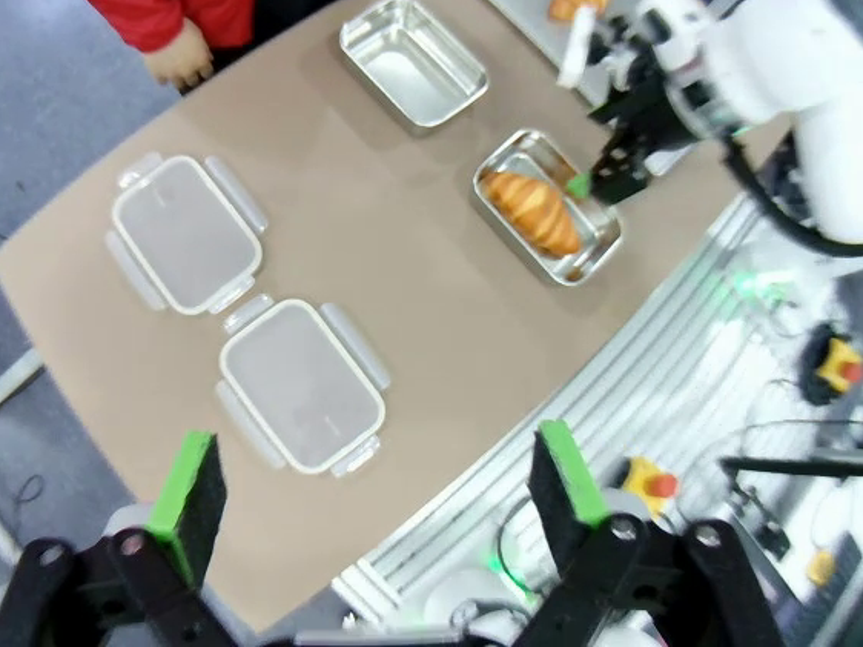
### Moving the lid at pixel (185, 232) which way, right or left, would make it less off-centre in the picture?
right

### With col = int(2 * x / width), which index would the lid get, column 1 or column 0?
column 0

